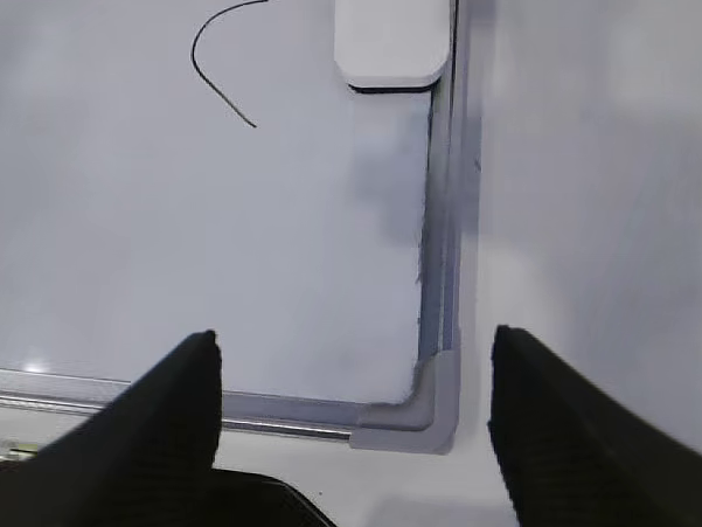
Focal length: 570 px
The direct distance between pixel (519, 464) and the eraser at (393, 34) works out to 25 cm.
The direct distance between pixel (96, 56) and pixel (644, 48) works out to 32 cm.
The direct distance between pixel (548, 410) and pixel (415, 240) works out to 20 cm.
